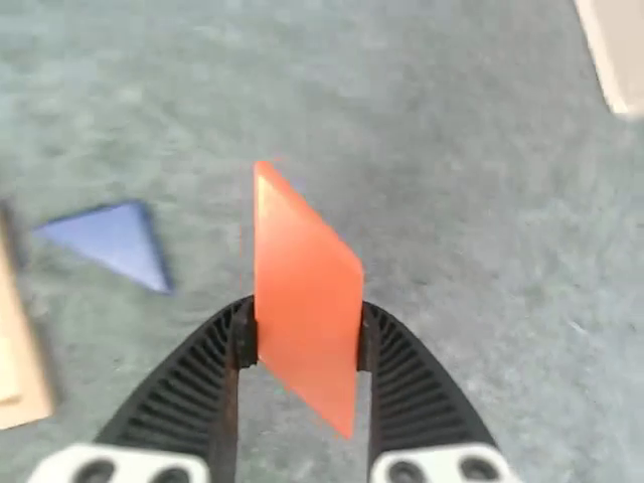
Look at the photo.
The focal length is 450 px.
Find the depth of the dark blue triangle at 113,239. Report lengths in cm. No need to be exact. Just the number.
21
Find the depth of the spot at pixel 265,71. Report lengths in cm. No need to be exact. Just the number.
23
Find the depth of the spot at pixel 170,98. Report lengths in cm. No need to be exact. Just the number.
22
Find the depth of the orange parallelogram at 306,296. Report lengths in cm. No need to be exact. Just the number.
12
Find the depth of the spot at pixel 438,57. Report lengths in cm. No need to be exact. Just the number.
24
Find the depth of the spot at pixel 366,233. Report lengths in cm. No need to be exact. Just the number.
24
